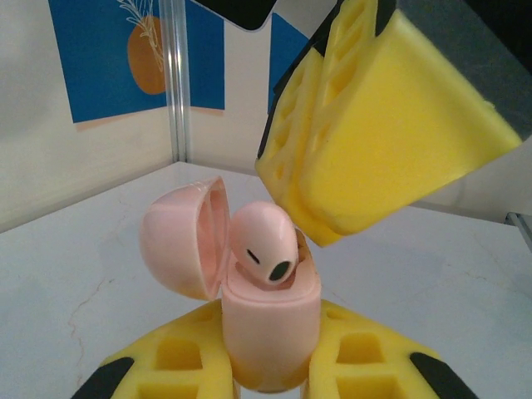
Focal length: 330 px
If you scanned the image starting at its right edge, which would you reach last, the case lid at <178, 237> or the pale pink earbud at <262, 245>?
The case lid.
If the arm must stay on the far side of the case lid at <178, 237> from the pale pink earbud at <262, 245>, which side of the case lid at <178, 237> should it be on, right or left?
Left.
